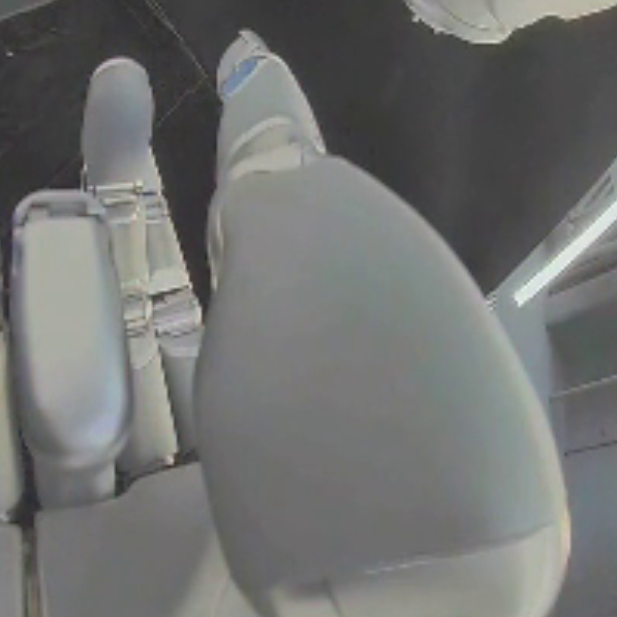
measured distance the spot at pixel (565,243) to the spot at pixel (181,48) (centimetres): 218.0
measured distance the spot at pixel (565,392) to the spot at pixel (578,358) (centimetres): 20.5
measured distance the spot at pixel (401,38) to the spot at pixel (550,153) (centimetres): 52.1
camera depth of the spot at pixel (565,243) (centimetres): 213.2
